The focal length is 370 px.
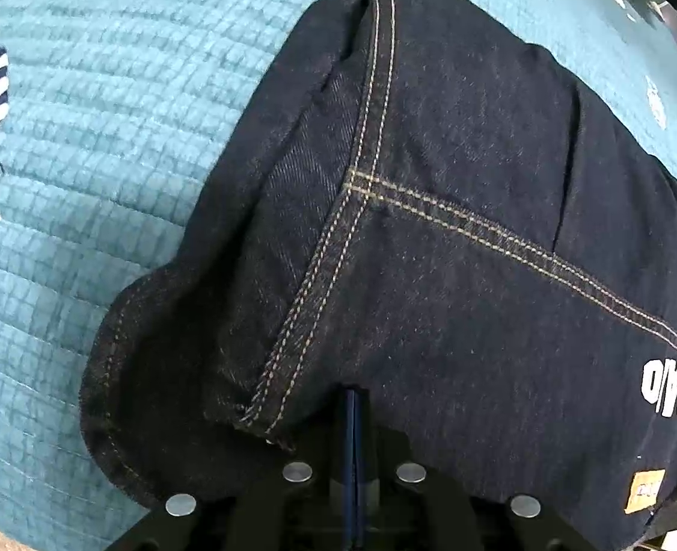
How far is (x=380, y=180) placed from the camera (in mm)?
134

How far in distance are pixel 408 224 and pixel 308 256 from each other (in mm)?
41

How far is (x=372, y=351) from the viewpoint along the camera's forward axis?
13.2 centimetres

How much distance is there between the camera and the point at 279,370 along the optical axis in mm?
117

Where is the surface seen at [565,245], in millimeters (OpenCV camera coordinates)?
(118, -18, 166)

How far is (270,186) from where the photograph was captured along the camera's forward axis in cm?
12.7

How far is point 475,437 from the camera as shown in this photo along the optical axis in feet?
0.463

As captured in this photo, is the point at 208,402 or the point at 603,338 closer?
the point at 208,402

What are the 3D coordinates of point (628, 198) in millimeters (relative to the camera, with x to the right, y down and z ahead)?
(201, -60, 195)

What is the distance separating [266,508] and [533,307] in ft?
0.479

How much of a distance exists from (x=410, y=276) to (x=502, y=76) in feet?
0.429

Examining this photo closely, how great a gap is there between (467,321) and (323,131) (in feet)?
0.312

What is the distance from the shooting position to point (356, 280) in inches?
5.07

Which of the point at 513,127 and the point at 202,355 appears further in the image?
the point at 513,127

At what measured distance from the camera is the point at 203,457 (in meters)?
0.110

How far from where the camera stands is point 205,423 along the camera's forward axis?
0.113 metres
